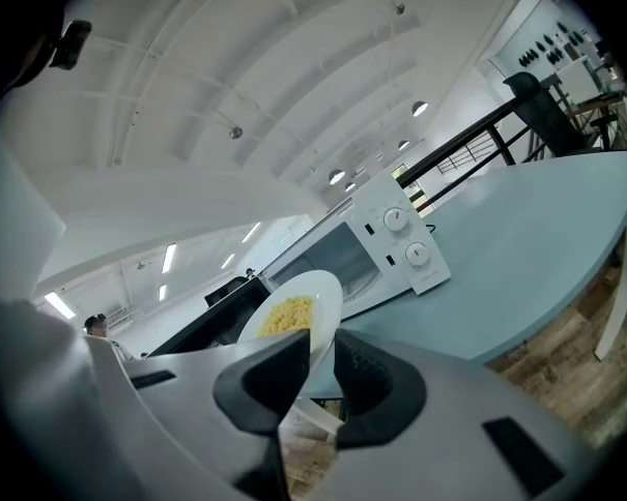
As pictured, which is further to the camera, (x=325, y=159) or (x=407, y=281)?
(x=325, y=159)

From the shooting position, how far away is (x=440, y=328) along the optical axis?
0.19 meters

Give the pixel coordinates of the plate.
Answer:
[325,298]

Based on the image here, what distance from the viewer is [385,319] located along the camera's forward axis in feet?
1.01

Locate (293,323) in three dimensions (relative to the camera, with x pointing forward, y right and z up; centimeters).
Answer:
(15.2, -2.0, -7.5)

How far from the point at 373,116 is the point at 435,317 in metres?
5.87

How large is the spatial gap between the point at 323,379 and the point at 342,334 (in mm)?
260

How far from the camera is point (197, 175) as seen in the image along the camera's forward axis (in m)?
2.31

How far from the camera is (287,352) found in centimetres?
7.8

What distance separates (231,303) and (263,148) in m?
3.87

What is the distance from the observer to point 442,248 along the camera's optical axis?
36.6 cm

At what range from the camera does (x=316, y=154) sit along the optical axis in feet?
14.46

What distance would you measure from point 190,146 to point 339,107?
3.47m

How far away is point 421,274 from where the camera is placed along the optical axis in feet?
0.87

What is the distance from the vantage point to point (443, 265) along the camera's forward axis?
9.58 inches

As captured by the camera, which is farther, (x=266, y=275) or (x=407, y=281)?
(x=266, y=275)

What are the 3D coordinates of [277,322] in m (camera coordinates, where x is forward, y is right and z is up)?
(0.161, -0.040, -0.079)

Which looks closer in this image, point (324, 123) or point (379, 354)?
point (379, 354)
